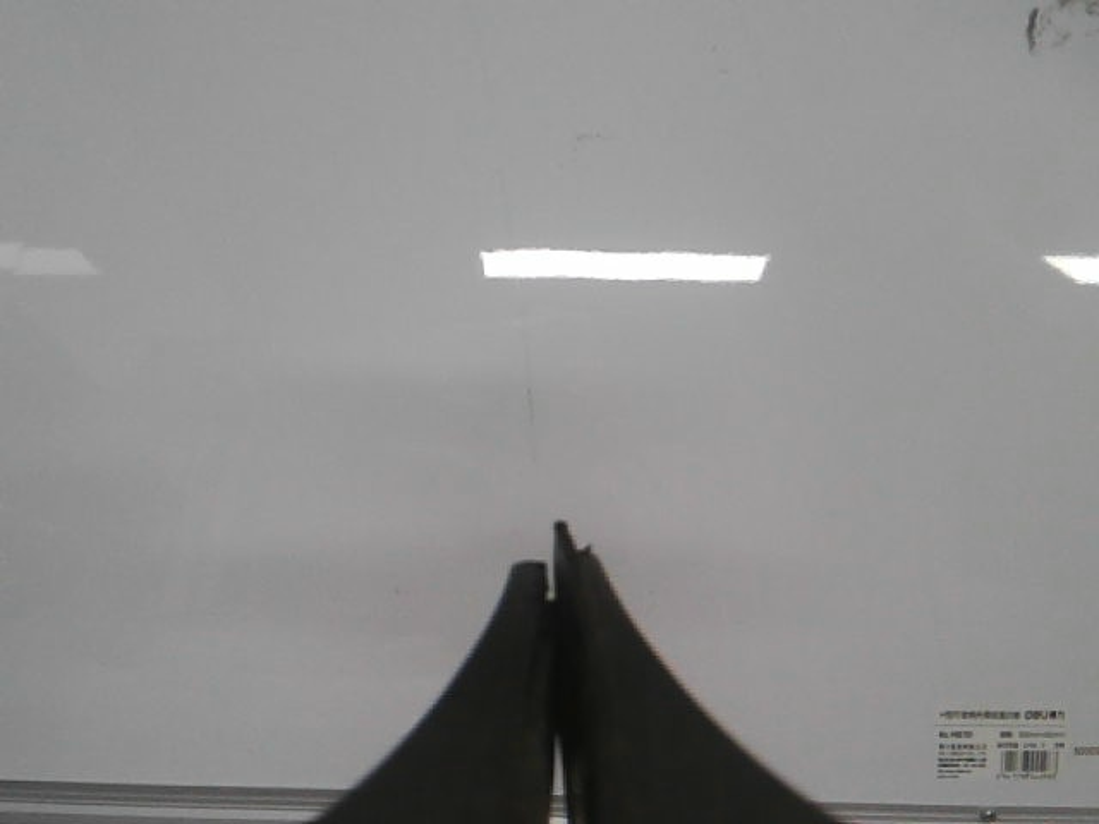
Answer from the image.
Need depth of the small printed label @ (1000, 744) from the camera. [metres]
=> Roughly 0.326 m
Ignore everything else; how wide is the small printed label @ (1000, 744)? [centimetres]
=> Roughly 2.8 cm
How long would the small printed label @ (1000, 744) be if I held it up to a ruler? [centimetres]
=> Roughly 5.1 cm
